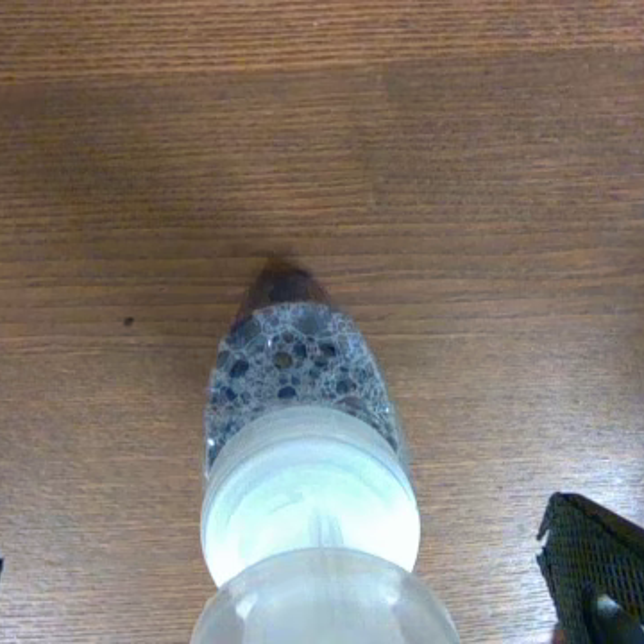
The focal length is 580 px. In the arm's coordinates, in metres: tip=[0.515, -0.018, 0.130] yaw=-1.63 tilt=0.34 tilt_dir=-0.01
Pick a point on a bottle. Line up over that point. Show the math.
Bottle: at (312, 517)
Going straight down, the gripper lands at: (270, 528)
Gap right in the image ≈ 0.007 m
Gap up in the image ≈ 0.002 m
Image right, in the arm's axes = (cos(yaw), sin(yaw)) = (cos(-1.63), sin(-1.63)) = (-0.059, -0.998)
Image up, in the arm's axes = (-sin(yaw), cos(yaw)) = (0.998, -0.059)
Move = gap right × image right + gap up × image up = 0.007 × (-0.059, -0.998) + 0.002 × (0.998, -0.059) = (0.002, -0.007) m
Target = tip + move = (0.515, -0.018) + (0.002, -0.007) = (0.517, -0.025) m
Distance to move = √(0.002² + (-0.007)²) = 0.007 m
Lined up before the move (within 0.02 m)? 0.007 < 0.02, so yes
